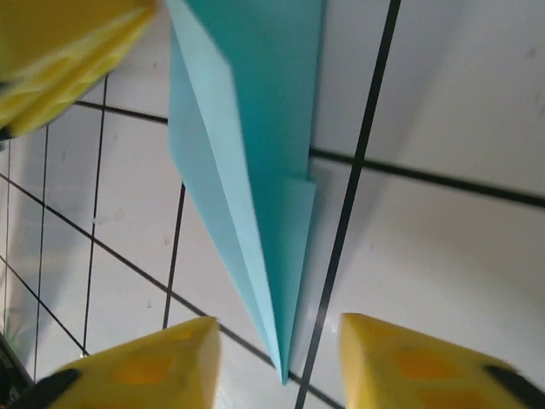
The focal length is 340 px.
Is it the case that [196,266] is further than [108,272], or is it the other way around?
[108,272]

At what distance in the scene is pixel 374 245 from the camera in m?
0.130

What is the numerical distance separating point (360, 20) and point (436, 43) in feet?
0.101

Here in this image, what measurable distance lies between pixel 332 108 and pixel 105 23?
3.48 inches

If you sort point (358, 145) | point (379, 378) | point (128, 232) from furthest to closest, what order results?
point (128, 232)
point (358, 145)
point (379, 378)

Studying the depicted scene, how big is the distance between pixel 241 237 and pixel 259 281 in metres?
0.023

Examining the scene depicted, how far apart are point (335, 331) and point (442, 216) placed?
2.50 inches

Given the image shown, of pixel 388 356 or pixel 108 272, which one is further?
pixel 108 272

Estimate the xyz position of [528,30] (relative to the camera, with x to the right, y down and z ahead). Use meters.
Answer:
(0.074, -0.050, 0.099)

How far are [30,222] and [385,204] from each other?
36.4 cm

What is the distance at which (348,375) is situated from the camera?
0.085 m

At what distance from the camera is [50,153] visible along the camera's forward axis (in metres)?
0.308

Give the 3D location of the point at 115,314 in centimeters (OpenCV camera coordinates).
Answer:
(-11.7, 8.2, 25.2)

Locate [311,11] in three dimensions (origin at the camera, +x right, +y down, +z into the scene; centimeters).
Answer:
(1.6, -7.9, 14.0)

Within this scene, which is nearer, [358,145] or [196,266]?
[358,145]

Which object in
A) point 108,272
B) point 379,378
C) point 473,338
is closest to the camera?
point 379,378

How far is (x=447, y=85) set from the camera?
4.42 inches

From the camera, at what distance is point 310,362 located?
15.0 centimetres

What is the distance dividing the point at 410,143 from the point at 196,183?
0.114 metres

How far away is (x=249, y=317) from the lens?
0.170m

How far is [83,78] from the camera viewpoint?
0.320ft

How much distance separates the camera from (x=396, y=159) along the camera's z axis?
0.405ft

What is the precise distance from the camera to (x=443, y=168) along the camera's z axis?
0.374ft
